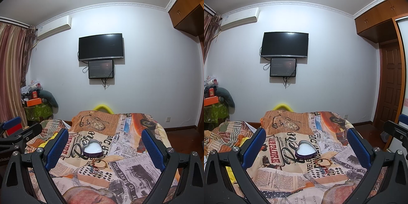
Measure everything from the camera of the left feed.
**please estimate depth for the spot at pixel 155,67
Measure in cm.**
135.2 cm

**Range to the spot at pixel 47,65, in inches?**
66.2 in

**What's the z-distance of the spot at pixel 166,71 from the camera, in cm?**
131.8 cm

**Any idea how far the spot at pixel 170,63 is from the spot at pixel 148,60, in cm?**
42.5 cm

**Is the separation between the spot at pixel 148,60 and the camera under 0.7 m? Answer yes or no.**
no

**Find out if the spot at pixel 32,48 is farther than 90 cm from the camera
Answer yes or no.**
yes

